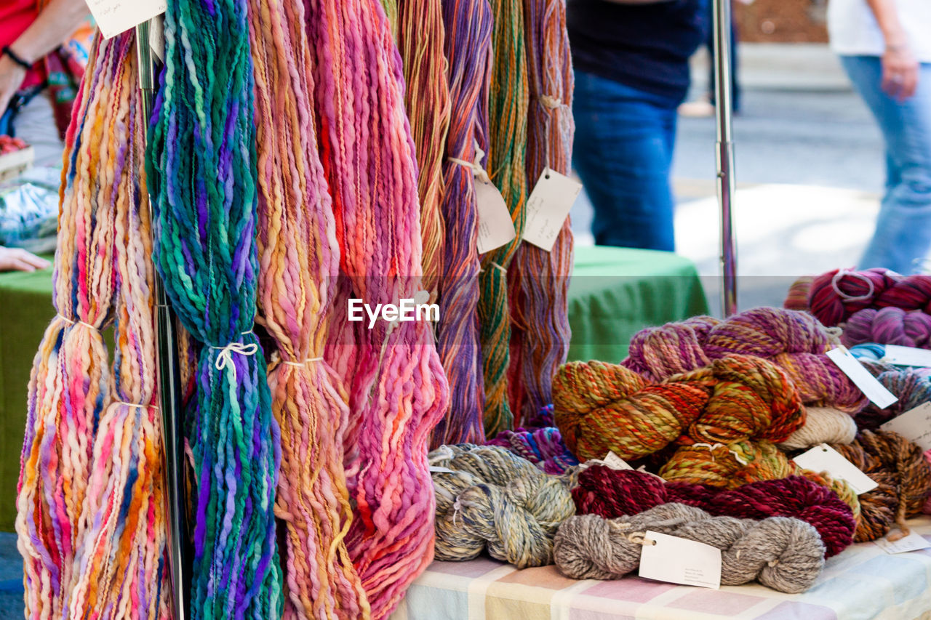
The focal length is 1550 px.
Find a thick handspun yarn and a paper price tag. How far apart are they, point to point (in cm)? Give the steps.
Thick handspun yarn: pixel (718, 501), depth ≈ 157.4 cm
Paper price tag: pixel (680, 561), depth ≈ 150.8 cm
Gap across the image ≈ 7.0 cm
Depth gap = 157.4 - 150.8 = 6.6 cm
Distance = sqrt(gap across the image^2 + depth gap^2) = sqrt(7.0^2 + 6.6^2) = 9.6 cm
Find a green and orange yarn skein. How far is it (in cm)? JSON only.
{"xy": [672, 407], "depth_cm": 162.7}
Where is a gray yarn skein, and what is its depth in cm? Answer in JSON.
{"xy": [735, 539], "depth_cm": 151.4}
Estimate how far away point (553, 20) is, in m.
1.84
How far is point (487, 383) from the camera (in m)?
1.84
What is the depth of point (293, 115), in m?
1.48
